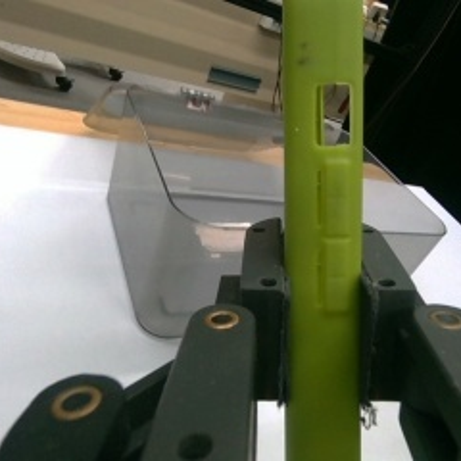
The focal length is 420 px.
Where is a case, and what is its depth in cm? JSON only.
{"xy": [325, 239], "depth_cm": 8.3}
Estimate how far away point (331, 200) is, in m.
0.08
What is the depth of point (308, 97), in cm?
8.0
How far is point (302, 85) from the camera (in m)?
0.08
